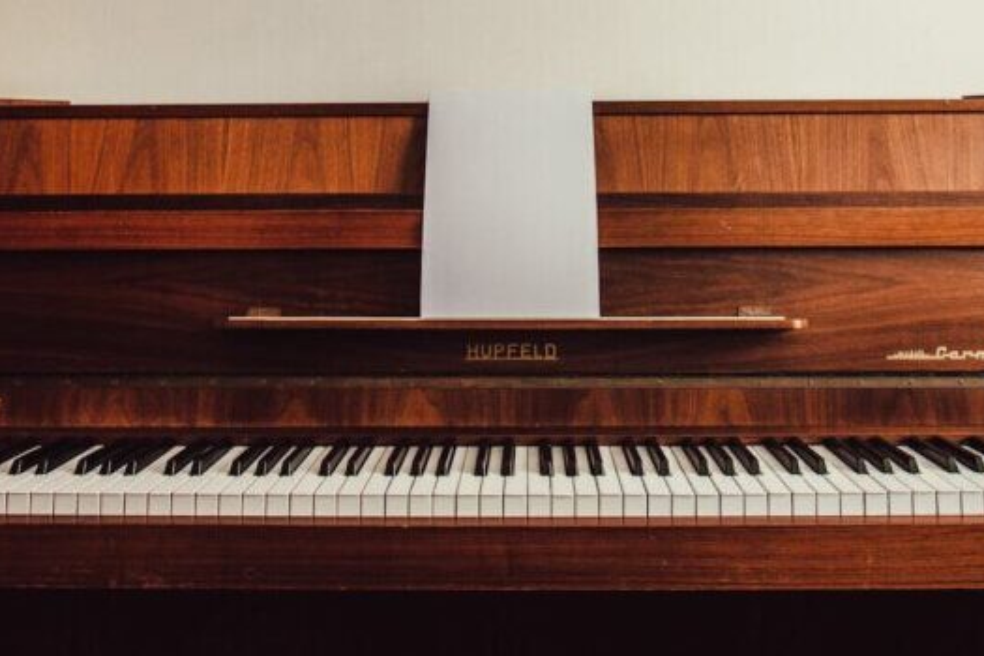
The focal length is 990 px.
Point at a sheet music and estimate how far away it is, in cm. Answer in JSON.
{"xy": [510, 207], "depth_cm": 116.9}
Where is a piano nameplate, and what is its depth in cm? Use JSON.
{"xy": [512, 351], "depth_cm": 115.2}
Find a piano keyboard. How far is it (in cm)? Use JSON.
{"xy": [535, 484], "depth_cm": 97.4}
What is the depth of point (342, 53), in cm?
152.6
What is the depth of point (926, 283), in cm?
116.2
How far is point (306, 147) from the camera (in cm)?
121.7
